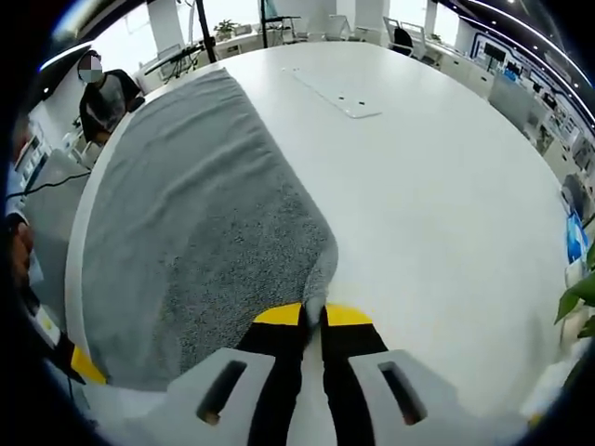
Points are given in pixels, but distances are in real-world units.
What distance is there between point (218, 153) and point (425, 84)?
494 millimetres

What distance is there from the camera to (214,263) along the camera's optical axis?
0.14m

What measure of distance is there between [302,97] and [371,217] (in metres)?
0.23

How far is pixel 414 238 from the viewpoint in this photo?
0.460ft

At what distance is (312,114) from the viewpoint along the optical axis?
9.40 inches

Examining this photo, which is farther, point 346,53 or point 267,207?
point 346,53

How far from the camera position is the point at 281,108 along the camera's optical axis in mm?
255

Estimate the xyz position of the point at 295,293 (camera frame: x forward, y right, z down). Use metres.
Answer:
(0.122, -0.006, 0.051)

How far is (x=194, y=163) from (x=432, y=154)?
0.29m

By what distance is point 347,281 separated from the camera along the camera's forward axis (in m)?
0.13

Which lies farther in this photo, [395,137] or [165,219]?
[395,137]

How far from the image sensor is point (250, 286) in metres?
0.13

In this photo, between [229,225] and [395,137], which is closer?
[229,225]

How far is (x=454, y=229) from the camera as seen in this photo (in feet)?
0.46

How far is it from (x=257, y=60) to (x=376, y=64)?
0.36 metres

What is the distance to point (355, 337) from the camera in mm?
74

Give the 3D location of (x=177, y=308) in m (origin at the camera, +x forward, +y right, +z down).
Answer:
(0.118, -0.102, 0.074)
